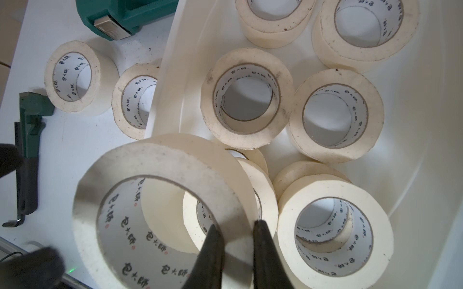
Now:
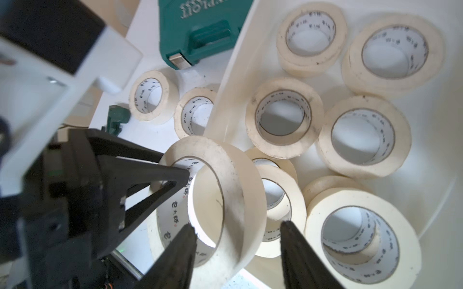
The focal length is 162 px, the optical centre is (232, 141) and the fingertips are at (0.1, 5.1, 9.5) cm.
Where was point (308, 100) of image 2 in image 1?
[275, 76]
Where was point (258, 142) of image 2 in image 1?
[218, 132]
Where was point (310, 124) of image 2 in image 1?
[279, 106]
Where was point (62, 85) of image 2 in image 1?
out of view
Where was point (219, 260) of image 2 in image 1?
out of view
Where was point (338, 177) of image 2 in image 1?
[310, 163]
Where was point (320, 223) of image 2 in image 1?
[293, 220]
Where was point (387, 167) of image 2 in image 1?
[360, 149]
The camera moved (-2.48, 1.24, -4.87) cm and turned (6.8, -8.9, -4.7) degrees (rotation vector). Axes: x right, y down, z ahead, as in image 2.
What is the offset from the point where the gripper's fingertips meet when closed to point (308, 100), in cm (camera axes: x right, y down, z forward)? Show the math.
In image 1: (275, 76)
Lens distortion: small
Corrected for the turn = (275, 76) rotated by (-6.8, 8.9, 4.7) degrees = (306, 99)
Parallax in x = 306 − 308 = -2 px, too small to triangulate
Depth ≈ 23.6 cm
Right of the camera ≈ 10.9 cm
Down from the camera ≈ -5.6 cm
From the fingertips = (right, down, depth) − fingertips = (10.9, -5.6, 23.6) − (0.1, 5.1, 9.5) = (10.8, -10.7, 14.1) cm
Between the fingers? no
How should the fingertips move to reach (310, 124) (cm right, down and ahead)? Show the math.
In image 1: (279, 106)
Lens distortion: small
Corrected for the turn = (279, 106) rotated by (-6.8, 8.9, 4.7) degrees = (309, 129)
Parallax in y = 129 − 124 = 5 px, too small to triangulate
Depth ≈ 23.1 cm
Right of the camera ≈ 11.1 cm
Down from the camera ≈ -2.2 cm
From the fingertips = (right, down, depth) − fingertips = (11.1, -2.2, 23.1) − (0.1, 5.1, 9.5) = (11.0, -7.3, 13.6) cm
Between the fingers? no
